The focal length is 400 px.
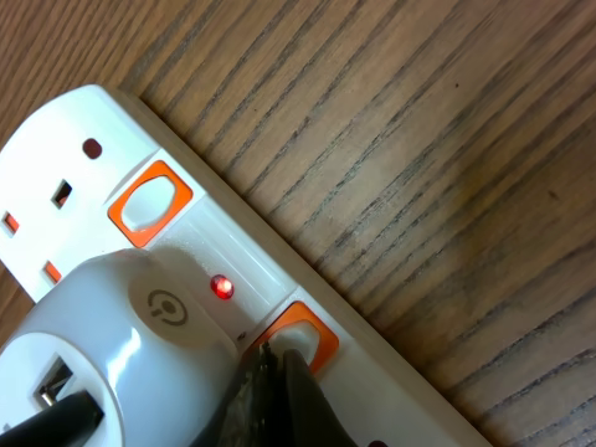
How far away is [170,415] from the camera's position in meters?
0.074

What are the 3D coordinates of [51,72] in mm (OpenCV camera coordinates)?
(-91, -56, 143)

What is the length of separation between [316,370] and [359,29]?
0.090 m

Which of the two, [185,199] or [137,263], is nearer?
[137,263]

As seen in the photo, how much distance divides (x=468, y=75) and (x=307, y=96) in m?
0.043

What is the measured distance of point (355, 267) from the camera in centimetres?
11.7

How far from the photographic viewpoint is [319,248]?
11.9 cm

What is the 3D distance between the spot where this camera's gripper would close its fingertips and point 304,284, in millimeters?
22

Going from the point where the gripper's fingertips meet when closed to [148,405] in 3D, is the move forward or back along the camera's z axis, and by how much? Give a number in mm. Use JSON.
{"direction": "back", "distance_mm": 22}

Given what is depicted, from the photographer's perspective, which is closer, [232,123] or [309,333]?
[309,333]

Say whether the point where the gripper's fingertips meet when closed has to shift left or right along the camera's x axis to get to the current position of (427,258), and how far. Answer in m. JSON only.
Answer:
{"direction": "right", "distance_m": 0.039}

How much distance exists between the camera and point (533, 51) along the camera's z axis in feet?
0.325

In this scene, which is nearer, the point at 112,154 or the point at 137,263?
the point at 137,263

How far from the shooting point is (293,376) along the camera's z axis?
76 mm

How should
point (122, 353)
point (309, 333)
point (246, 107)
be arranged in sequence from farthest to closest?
point (246, 107), point (309, 333), point (122, 353)

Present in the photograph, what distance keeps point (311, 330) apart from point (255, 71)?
7.6 centimetres

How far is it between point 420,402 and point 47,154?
4.76 inches

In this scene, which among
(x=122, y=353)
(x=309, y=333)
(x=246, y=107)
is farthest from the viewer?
(x=246, y=107)

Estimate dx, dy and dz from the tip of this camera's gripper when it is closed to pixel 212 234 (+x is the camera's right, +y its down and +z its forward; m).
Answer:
(-0.018, -0.032, 0.010)

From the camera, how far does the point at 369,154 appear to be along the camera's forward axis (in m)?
0.112

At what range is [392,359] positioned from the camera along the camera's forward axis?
0.107 meters

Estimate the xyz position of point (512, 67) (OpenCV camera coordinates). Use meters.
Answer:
(0.053, -0.038, 0.101)

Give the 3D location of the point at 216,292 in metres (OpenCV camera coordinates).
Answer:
(-0.021, 0.018, 0.103)

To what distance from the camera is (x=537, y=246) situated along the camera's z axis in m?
0.103

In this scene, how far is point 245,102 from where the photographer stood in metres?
0.122

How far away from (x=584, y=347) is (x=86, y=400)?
0.372 feet

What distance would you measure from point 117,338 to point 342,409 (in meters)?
0.055
